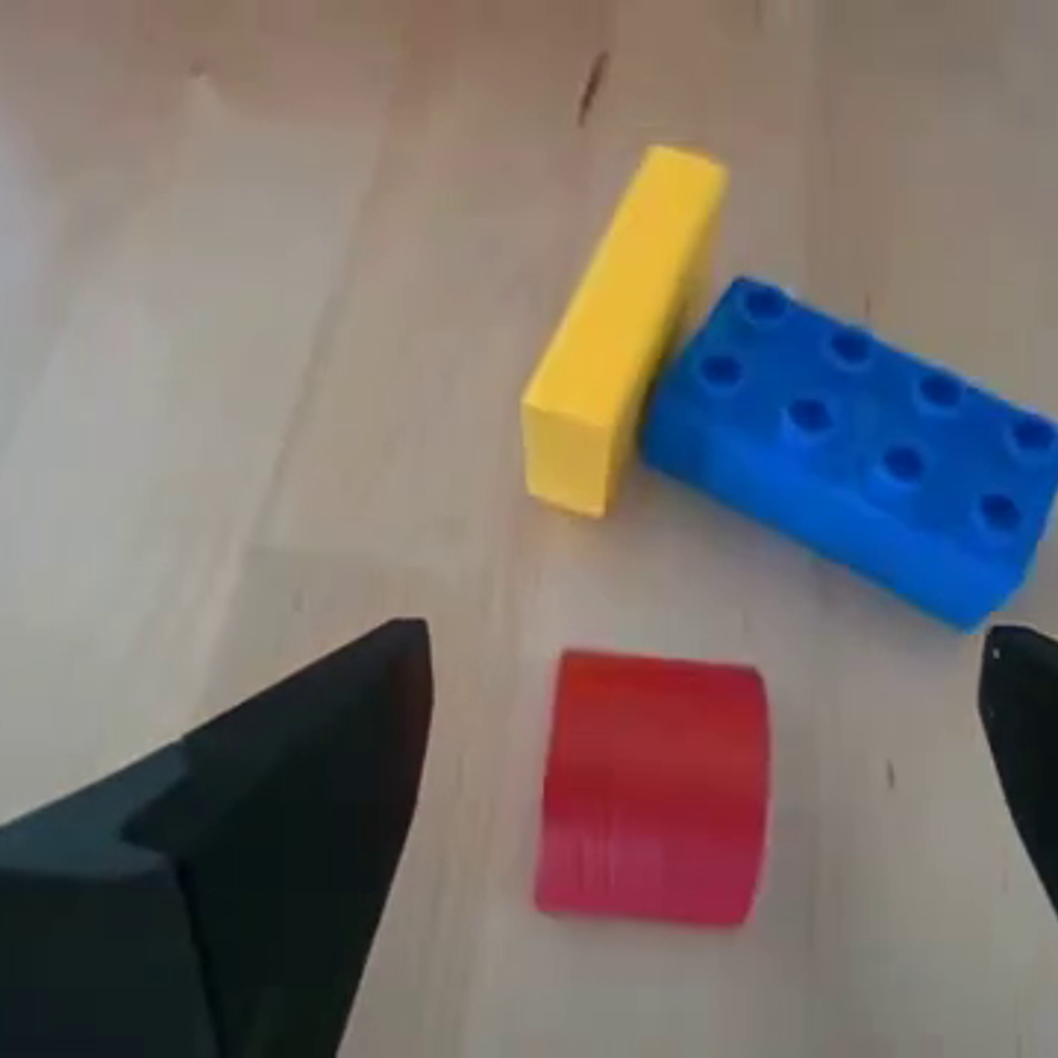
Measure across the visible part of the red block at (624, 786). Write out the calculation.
Physical size: about 3.1 cm
Opposite edges: (542, 779), (767, 800)
Size in the image = sqrt((767 - 542)^2 + (800 - 779)^2) = 226 px
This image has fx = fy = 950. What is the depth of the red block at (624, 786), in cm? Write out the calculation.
Depth = focal length * physical size / size in the image = 950 * 3.1 / 226 = 13.0 cm
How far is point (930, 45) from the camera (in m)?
0.24
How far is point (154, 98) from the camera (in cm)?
21.0
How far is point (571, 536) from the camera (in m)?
0.17
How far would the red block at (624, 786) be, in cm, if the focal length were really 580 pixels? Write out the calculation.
Depth = focal length * physical size / size in the image = 580 * 3.1 / 226 = 8.0 cm
